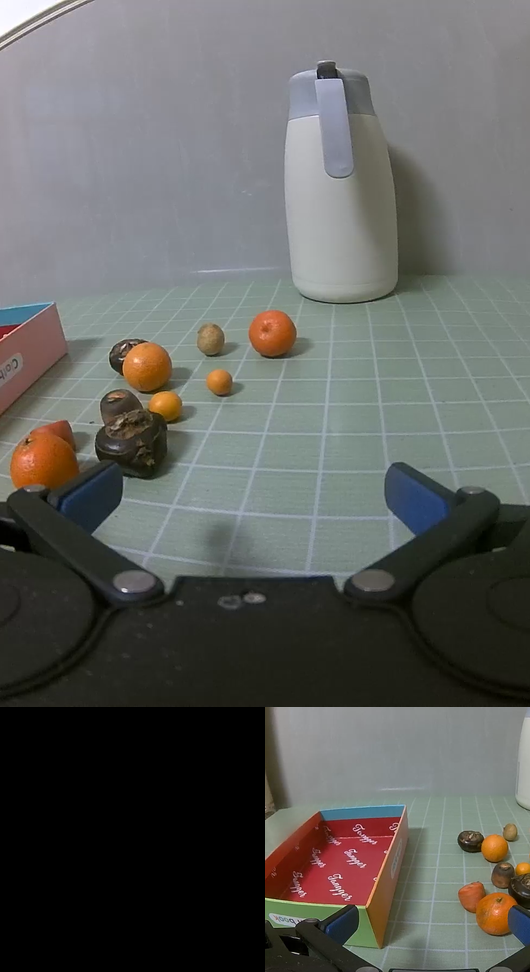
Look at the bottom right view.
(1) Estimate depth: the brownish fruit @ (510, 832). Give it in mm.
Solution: 320 mm.
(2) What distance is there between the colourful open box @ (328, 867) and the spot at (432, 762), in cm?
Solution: 37.5 cm.
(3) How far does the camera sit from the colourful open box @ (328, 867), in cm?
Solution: 32.5 cm.
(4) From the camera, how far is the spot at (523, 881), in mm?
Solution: 208 mm.
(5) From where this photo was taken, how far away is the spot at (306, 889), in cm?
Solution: 28.3 cm.
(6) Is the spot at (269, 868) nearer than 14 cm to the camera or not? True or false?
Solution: False.
